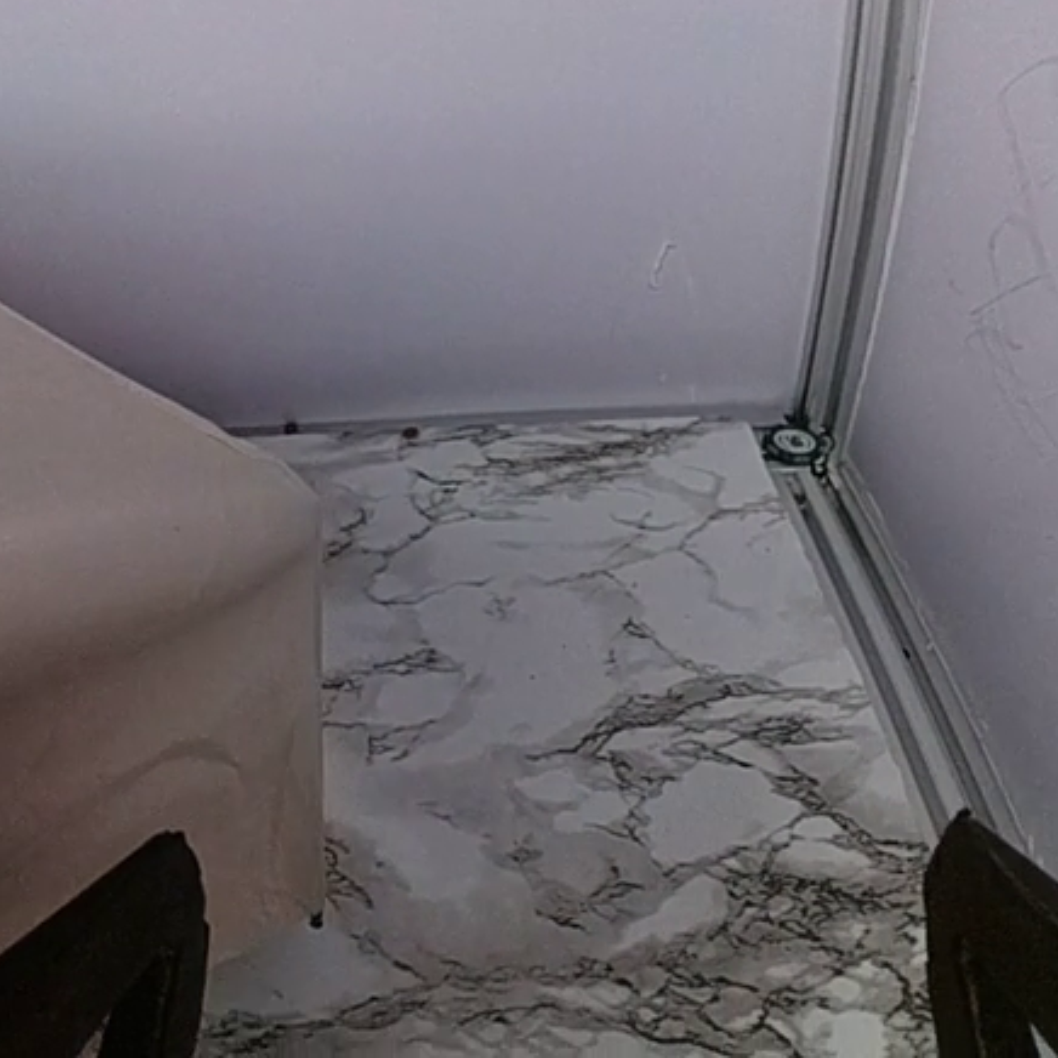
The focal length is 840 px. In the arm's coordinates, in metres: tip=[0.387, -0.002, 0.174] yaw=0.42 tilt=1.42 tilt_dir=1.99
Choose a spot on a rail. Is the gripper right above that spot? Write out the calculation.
Rail: pixel (872, 598)
Where the gripper would land: below the image
Gap right in the image ≈ 0.153 m
Gap up in the image ≈ 0.231 m
Image right, in the arm's axes = (cos(yaw), sin(yaw)) = (cos(0.42), sin(0.42)) = (0.913, 0.408)
Image up, in the arm's axes = (-sin(yaw), cos(yaw)) = (-0.408, 0.913)
Move = gap right * image right + gap up * image up = 0.153 * (0.913, 0.408) + 0.231 * (-0.408, 0.913) = (0.045, 0.273) m
Goal = tip + move = (0.387, -0.002) + (0.045, 0.273) = (0.432, 0.271) m
Distance to move = sqrt(0.045^2 + 0.273^2) = 0.277 m
Lined up (within 0.02 m)? 0.277 >= 0.02, so no
